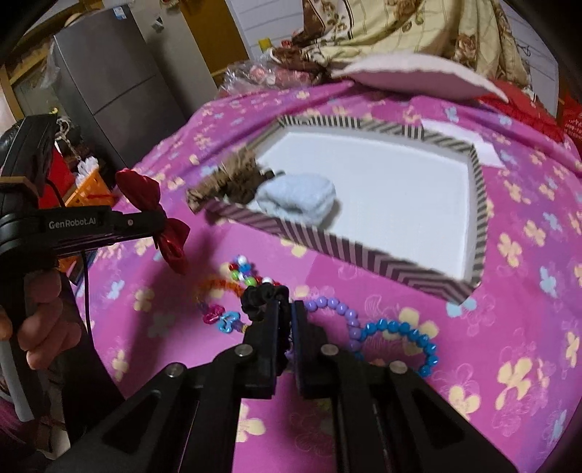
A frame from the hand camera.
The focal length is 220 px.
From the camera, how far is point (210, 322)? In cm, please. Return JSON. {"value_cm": 19.5}
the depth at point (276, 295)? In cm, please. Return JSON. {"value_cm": 13.1}
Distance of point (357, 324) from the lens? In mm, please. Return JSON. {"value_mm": 150}
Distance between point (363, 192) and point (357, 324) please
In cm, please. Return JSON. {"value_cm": 15.3}
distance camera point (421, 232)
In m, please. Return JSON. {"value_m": 0.186}
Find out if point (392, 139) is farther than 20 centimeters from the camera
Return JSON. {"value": true}
